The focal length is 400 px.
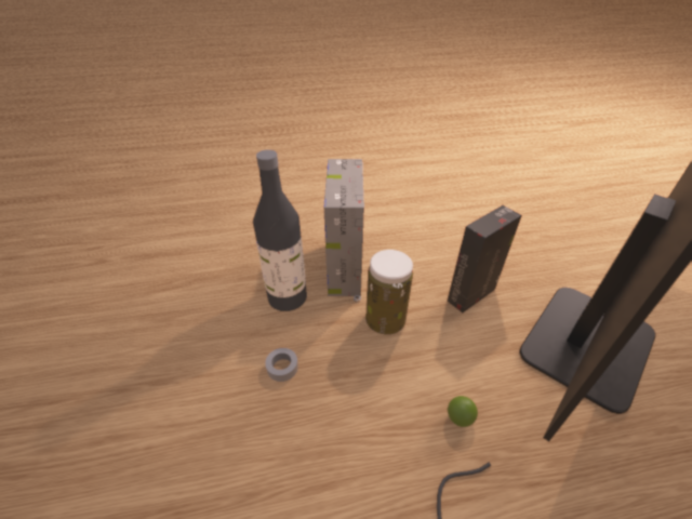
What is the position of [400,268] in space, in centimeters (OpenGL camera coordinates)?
(8.6, -1.4, -62.6)

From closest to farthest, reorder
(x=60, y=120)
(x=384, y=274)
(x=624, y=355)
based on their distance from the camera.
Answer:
(x=384, y=274) < (x=624, y=355) < (x=60, y=120)

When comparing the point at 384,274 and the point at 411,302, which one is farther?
the point at 411,302

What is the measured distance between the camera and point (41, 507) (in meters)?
0.509

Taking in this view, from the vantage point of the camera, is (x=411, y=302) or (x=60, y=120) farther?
(x=60, y=120)

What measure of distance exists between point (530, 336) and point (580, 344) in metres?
0.077

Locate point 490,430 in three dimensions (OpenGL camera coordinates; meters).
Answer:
(0.210, -0.249, -0.581)

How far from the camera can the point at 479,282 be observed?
2.334ft

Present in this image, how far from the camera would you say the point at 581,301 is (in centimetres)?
75.3

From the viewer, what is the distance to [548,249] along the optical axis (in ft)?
2.885

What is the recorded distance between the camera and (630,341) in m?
0.686

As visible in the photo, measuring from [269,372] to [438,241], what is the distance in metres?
0.476

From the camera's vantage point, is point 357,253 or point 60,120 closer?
point 357,253

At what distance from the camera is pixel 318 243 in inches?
35.20

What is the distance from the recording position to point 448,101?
1.515m

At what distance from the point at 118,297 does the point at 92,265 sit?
13.1 cm

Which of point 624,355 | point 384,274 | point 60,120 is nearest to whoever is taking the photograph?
point 384,274

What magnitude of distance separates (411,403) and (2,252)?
921 millimetres

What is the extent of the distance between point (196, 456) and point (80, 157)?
1.040 m

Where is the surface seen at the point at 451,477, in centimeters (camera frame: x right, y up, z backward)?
(14.0, -28.9, -53.0)

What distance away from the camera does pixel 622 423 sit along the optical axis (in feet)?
1.933

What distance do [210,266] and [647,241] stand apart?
0.750 metres

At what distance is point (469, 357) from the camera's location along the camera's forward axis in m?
0.674
